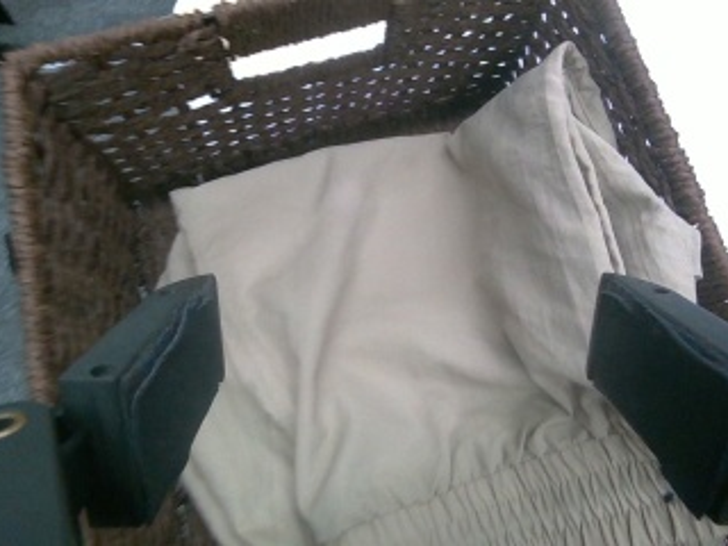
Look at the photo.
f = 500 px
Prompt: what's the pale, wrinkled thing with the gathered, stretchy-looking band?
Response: it looks like a piece of clothing with an elastic band.

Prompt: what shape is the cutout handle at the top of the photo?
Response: it's a long, narrow slot, roughly rectangular.

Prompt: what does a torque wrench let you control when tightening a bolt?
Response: how much twisting force is applied

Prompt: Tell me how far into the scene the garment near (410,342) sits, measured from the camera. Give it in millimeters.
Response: 269 millimetres

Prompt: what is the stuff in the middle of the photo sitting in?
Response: a brown woven basket

